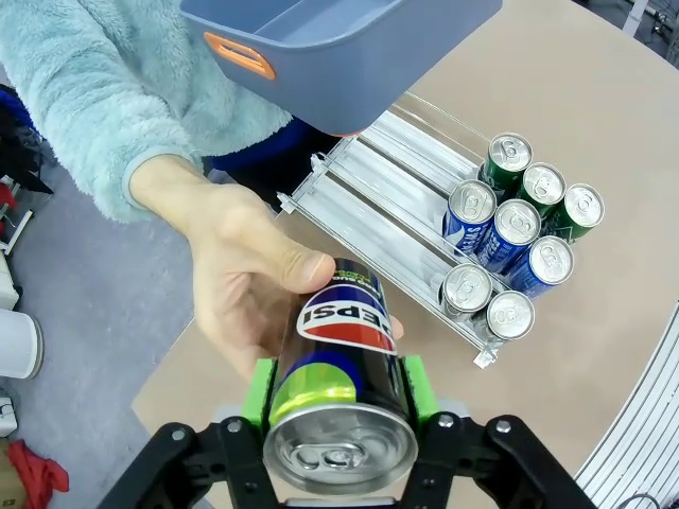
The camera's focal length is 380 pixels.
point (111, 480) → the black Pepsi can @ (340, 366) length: 2.034m
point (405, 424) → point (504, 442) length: 0.029m
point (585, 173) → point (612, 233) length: 0.105m
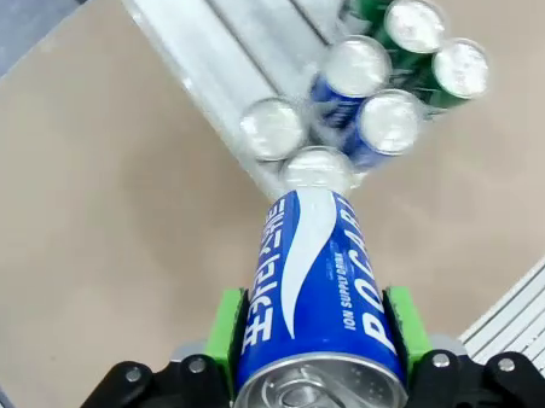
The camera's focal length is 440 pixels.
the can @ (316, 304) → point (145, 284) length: 0.383m
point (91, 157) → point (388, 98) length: 0.333m
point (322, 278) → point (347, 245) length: 0.030m
